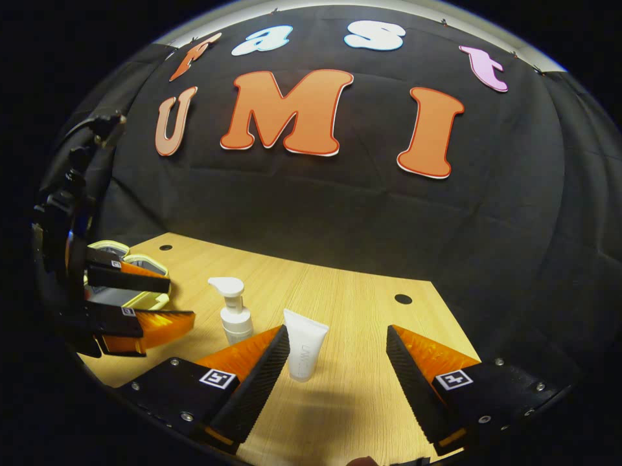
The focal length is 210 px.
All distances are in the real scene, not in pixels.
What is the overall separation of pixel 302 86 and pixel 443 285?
2.751 feet

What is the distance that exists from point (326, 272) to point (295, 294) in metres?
0.16

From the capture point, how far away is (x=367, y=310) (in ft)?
1.51

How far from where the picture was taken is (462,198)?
464 mm

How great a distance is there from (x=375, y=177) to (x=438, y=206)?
203 mm

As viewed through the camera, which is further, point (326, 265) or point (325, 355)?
point (326, 265)

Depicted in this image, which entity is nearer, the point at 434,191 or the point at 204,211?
the point at 434,191

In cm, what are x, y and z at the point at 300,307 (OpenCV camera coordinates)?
(-2.7, 19.8, 46.5)

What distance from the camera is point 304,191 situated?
57.0cm

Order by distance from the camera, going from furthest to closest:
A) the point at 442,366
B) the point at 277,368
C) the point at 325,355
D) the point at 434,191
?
the point at 434,191 > the point at 325,355 > the point at 277,368 > the point at 442,366

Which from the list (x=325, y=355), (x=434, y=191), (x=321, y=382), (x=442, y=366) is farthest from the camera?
(x=434, y=191)

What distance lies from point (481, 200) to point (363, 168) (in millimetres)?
368

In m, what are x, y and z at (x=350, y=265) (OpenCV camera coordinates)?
(0.124, 0.117, 0.639)

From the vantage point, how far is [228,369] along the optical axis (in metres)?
0.08

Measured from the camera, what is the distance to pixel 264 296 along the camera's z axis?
0.49 meters

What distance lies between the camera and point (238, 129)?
529mm

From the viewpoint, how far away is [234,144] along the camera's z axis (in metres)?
0.55

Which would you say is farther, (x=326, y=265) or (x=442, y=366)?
(x=326, y=265)

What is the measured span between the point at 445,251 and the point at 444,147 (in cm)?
35.4

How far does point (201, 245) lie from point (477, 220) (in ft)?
3.09

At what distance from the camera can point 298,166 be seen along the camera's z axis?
54.2 centimetres

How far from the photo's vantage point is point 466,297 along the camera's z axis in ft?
1.89

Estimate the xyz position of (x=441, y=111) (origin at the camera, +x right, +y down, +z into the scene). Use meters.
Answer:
(0.334, -0.380, 0.383)
